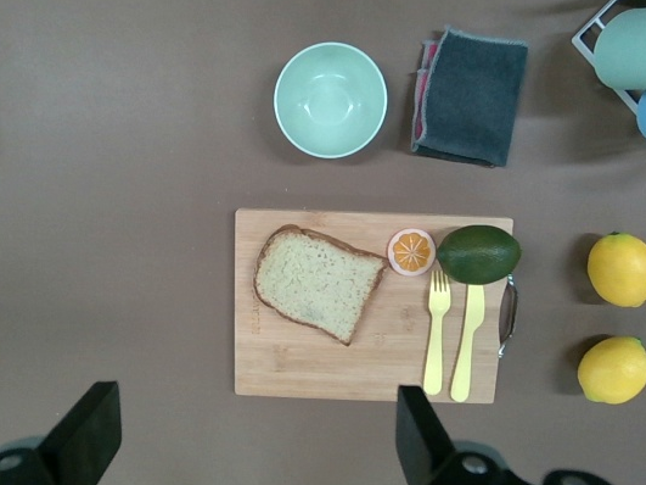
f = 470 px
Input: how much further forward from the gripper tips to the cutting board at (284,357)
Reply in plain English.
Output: About 41.2 cm along the axis.
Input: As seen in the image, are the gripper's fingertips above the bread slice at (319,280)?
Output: No.
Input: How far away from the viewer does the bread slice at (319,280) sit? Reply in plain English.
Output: Its depth is about 56.3 cm.
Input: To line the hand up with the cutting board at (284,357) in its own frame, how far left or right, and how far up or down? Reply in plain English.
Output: You'd move 0.2 cm right and 15.5 cm down.
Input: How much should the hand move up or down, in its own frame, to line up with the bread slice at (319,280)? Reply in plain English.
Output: Move the gripper 5.3 cm down.
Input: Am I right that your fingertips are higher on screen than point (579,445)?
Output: Yes.
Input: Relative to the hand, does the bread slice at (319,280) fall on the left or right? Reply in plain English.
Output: Right, that's it.
